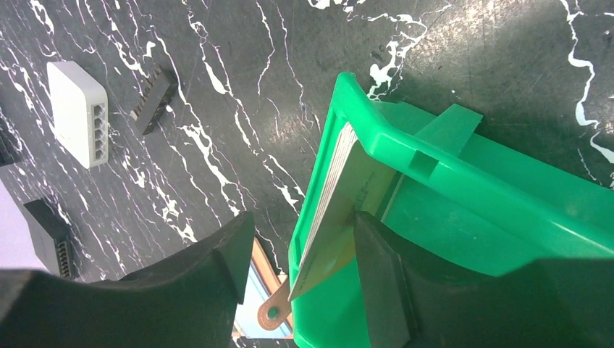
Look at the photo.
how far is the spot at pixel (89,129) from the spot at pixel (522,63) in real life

14.9 inches

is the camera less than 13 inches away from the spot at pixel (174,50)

yes

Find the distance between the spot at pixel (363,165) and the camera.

4.8 inches

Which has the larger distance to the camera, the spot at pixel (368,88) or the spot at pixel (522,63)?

the spot at pixel (368,88)

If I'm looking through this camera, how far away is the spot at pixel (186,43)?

9.2 inches

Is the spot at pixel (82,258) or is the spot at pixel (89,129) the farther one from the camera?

the spot at pixel (82,258)

